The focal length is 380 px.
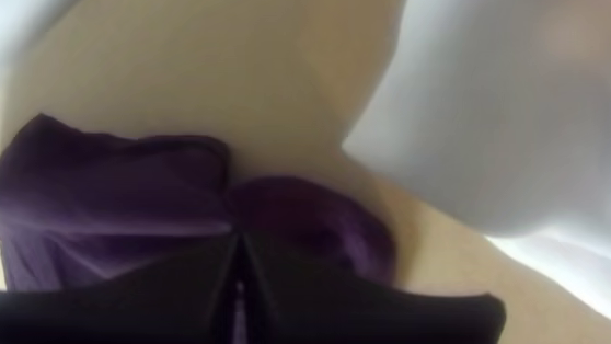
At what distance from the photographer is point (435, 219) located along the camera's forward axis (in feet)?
0.585

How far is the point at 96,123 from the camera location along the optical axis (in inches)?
11.65

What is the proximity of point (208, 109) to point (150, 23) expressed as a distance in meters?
0.097

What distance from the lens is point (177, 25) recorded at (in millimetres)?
247

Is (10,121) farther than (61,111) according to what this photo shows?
Yes

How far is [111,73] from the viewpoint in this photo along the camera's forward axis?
0.285 m

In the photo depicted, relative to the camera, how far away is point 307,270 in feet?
0.218

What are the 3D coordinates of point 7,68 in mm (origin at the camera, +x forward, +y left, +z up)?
(727, 771, 263)

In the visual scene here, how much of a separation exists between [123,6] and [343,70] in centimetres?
21.5

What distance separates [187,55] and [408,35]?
0.151m

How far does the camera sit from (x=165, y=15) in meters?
0.252

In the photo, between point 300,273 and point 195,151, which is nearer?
point 300,273

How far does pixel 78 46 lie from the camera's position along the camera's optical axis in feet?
1.020

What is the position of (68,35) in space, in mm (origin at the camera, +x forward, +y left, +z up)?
(322, 248, 144)

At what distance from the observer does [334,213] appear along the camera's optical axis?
0.181 m

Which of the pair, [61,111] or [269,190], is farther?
[61,111]

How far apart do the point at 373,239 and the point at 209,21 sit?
0.174 m

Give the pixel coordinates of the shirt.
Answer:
(101,193)
